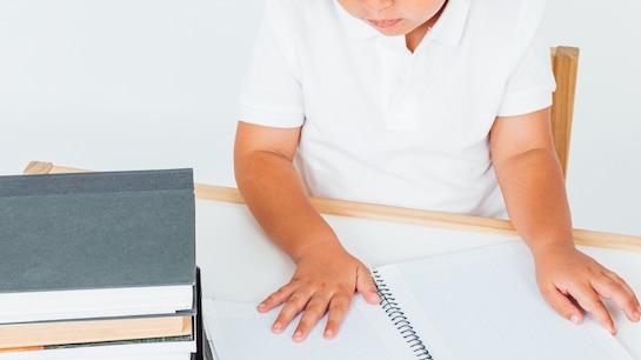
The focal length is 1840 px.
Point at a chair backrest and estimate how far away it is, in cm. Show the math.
Location: (563, 99)
Edges: (563, 177), (565, 46)
Size in the image = √((565 − 563)² + (177 − 46)²) = 131 px
Physical size ≈ 15.4 cm
Distance from the camera = focal length × physical size ÷ size in the image = 1840 × 15.4 ÷ 131 = 216.3 cm
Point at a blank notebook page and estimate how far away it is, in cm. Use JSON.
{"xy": [511, 342], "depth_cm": 174.9}
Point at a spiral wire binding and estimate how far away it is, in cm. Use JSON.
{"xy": [422, 354], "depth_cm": 173.1}
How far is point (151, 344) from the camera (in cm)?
160.4
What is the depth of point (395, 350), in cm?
173.7
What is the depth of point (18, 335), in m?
1.59
